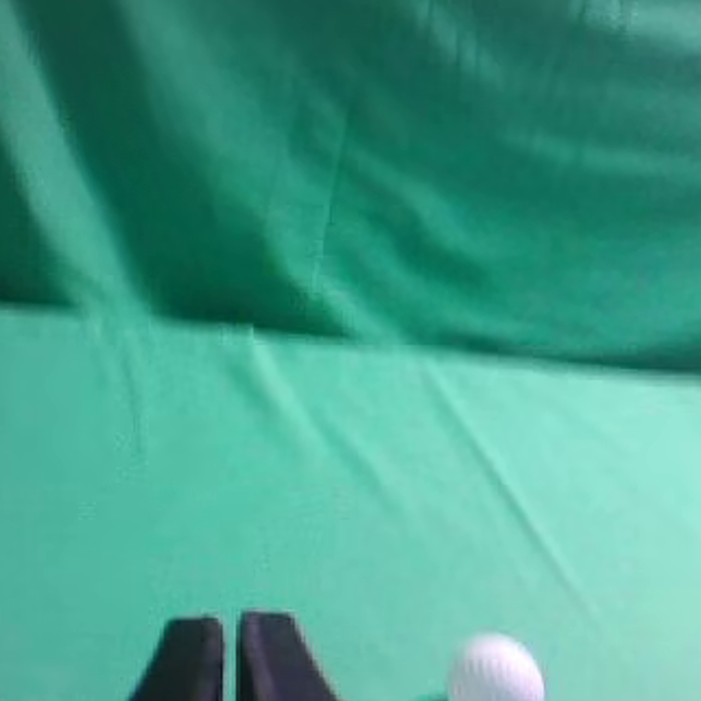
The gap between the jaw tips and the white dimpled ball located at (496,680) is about 345 mm.
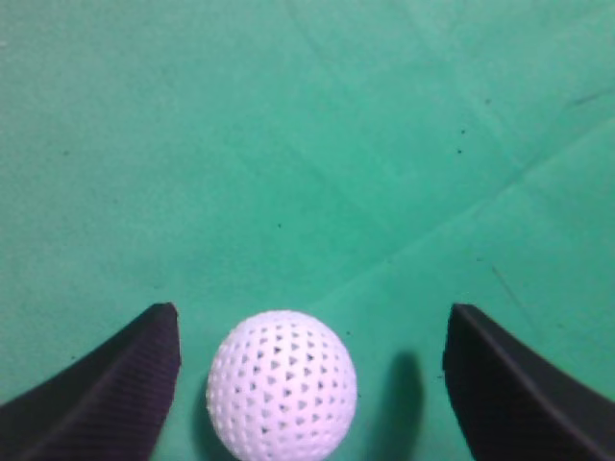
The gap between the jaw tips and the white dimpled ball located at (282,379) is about 14 mm.
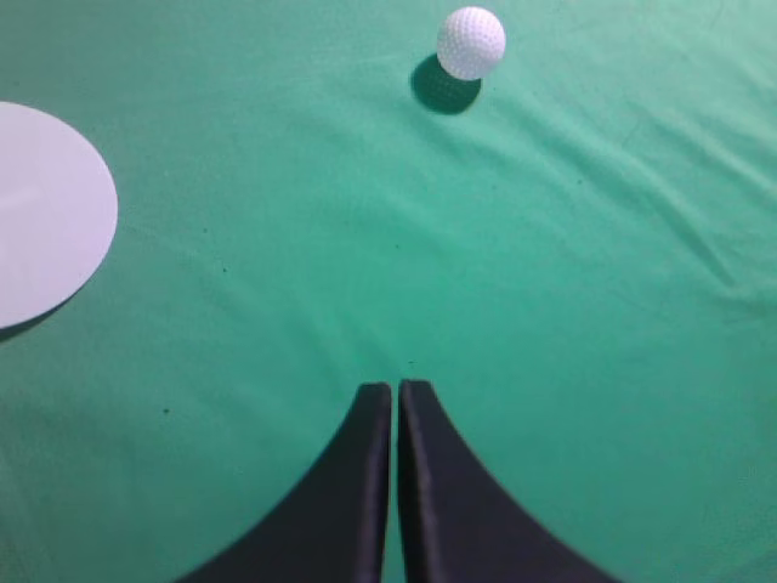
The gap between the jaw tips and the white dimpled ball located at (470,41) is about 268 mm.
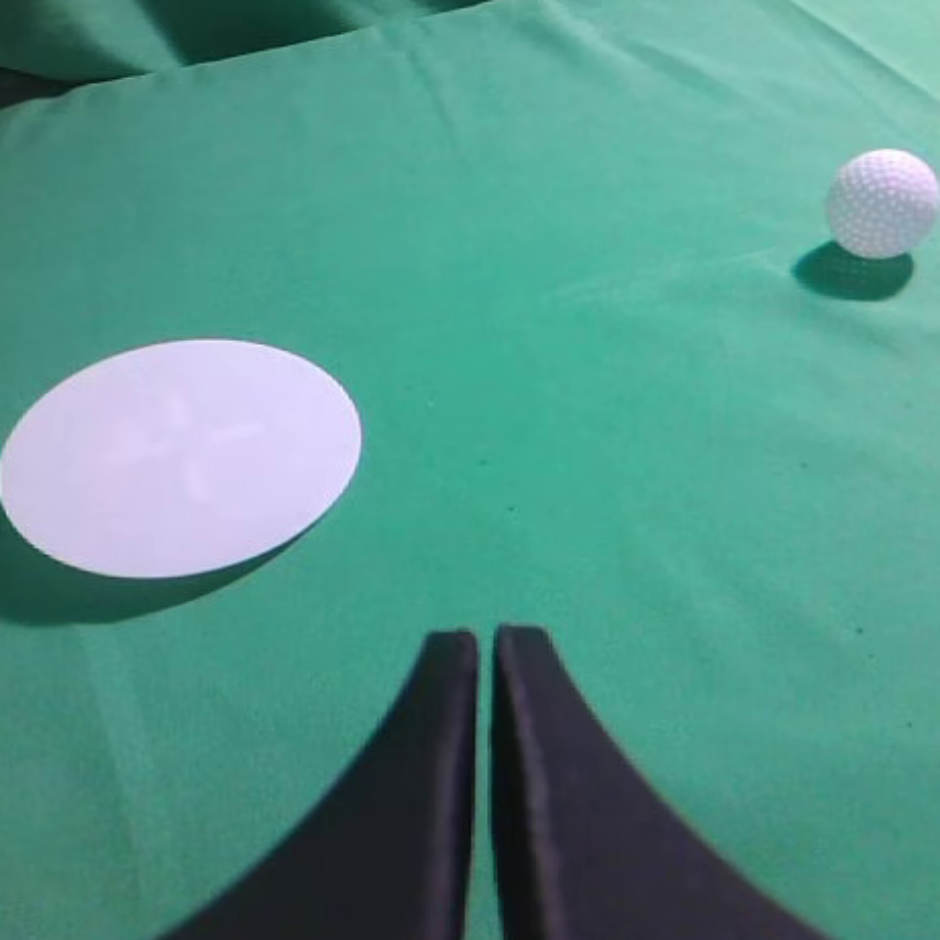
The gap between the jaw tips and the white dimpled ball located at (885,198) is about 307 mm.
